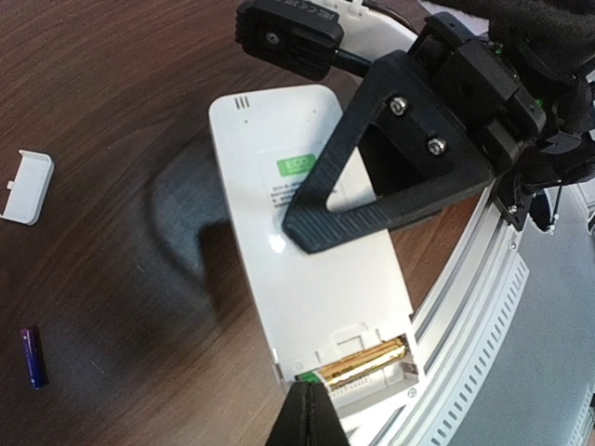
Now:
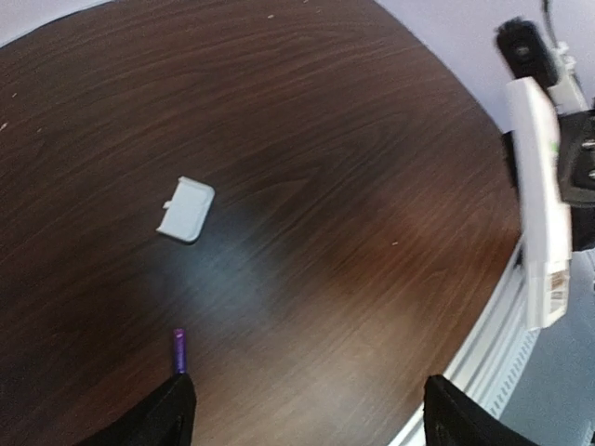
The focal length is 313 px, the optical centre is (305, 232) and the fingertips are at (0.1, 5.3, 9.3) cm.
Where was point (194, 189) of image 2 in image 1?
[36, 162]
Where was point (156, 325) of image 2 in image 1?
[5, 331]
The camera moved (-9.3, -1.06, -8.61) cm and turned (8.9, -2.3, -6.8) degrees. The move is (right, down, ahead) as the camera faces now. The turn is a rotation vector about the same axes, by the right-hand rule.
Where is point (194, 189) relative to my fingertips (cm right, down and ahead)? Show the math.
In image 1: (36, 162)
Lens distortion: too large to triangulate
Depth by eye ~ 28.0 cm
Right of the camera ~ -10.4 cm
Down from the camera ~ -4.1 cm
Offset = (right, down, depth) - fingertips = (-10.4, -4.1, 28.0) - (0.1, 5.3, 9.3) = (-10.5, -9.4, 18.7) cm
Between the fingers? no
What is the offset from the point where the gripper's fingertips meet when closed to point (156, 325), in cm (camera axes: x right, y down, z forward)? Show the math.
In image 1: (5, 331)
Lens distortion: too large to triangulate
Depth by eye ~ 23.5 cm
Right of the camera ~ -12.5 cm
Down from the camera ~ 7.8 cm
Offset = (right, down, depth) - fingertips = (-12.5, 7.8, 23.5) - (0.1, 5.3, 9.3) = (-12.6, 2.5, 14.2) cm
Between the fingers? no
